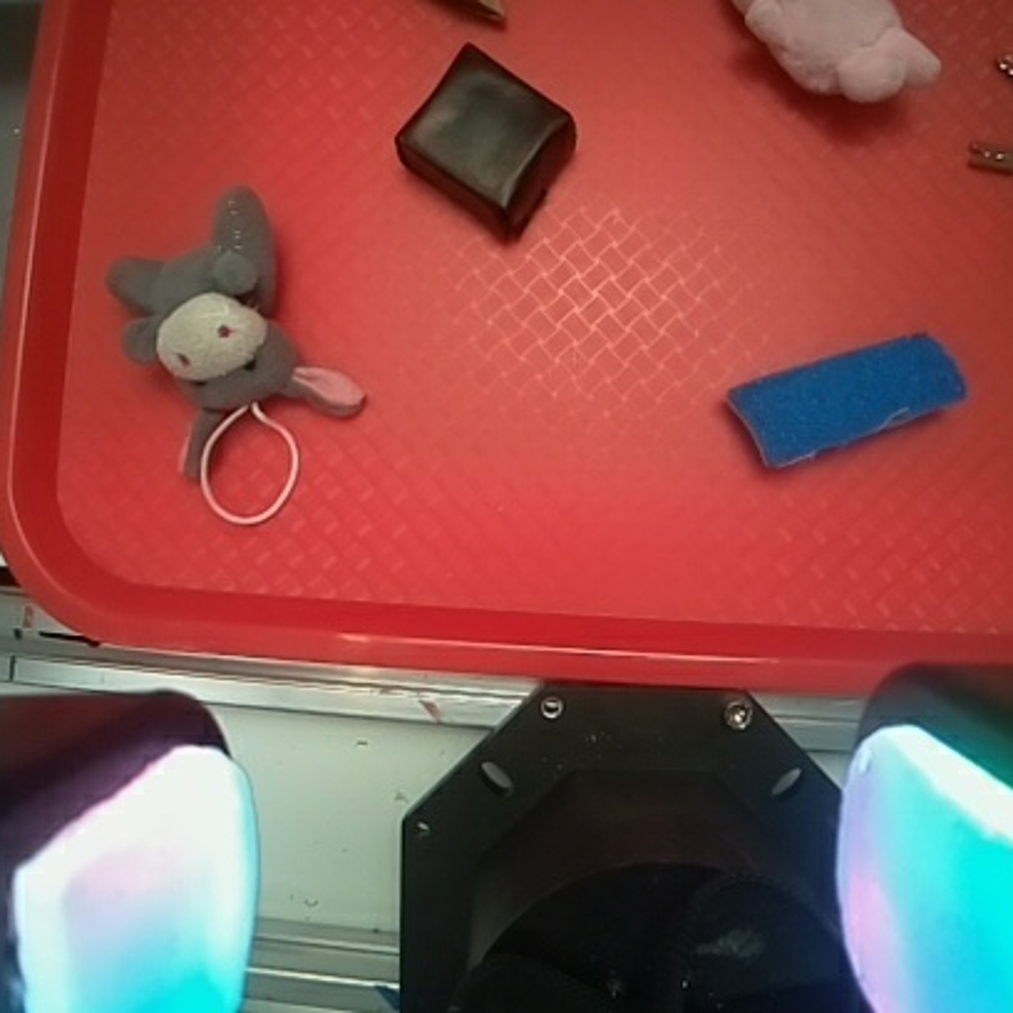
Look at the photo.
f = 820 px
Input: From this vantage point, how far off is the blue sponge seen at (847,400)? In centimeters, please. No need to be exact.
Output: 27 centimeters.
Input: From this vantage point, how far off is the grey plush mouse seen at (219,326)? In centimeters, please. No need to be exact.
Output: 26 centimeters.
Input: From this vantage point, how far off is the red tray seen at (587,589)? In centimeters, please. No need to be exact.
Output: 28 centimeters.
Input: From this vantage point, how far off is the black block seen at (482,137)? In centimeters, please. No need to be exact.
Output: 27 centimeters.
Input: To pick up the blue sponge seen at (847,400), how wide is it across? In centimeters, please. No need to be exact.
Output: 3 centimeters.
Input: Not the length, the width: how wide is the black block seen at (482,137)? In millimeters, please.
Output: 50 millimeters.
